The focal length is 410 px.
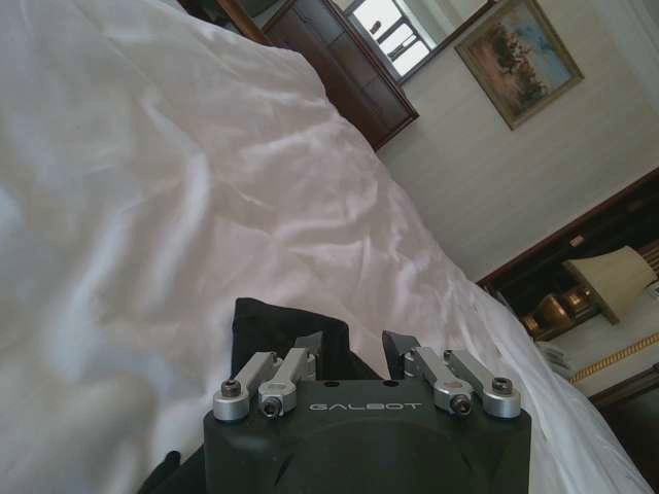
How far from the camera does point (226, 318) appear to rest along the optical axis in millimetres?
278

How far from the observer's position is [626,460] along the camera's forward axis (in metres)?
1.449

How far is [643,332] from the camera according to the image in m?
2.131

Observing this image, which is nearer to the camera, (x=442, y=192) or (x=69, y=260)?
(x=69, y=260)

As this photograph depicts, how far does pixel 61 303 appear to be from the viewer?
0.189 metres

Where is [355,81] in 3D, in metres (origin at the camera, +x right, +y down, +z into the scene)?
(0.161, -1.174, 2.775)

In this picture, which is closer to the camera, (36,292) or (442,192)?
(36,292)

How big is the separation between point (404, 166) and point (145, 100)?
3.206 m

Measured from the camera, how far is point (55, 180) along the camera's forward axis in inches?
8.58

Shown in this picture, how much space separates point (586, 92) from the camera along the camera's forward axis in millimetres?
3052

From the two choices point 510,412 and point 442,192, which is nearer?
point 510,412

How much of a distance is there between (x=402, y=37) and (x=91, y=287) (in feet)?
10.893

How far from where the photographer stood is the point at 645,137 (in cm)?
312.8

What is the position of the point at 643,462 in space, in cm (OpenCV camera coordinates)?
(128.0, 86.6, 166.3)

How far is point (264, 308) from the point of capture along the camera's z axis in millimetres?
292

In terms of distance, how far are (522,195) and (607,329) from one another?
1.413 meters

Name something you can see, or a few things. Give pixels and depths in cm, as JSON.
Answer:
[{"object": "black sleeve", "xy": [277, 321], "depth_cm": 29.1}]

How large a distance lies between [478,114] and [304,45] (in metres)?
1.456
